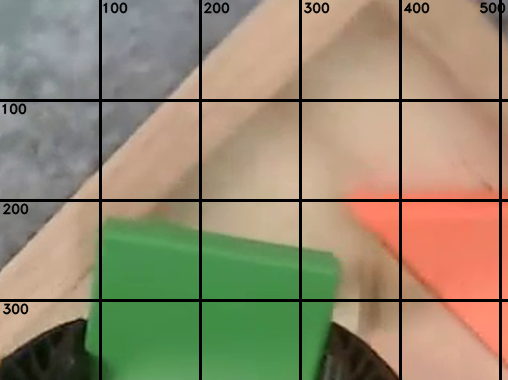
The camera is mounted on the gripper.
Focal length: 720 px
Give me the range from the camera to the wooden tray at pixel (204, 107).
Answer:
11.8 cm or so.
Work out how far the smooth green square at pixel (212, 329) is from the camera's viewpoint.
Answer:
The smooth green square at pixel (212, 329) sits about 10.9 cm away.
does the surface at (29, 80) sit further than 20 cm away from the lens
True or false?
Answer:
false
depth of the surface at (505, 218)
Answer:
The depth is 12.6 cm.
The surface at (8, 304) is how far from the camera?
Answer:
Looks like 12.7 cm.
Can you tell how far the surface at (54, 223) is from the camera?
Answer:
Estimated at 12.4 cm.
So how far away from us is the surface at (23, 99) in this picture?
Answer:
12.0 cm or so.
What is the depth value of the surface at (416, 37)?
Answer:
Approximately 11.6 cm.
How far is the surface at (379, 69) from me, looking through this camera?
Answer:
12.0 cm from the camera.
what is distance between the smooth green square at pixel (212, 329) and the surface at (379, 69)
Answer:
Just about 5.0 cm.
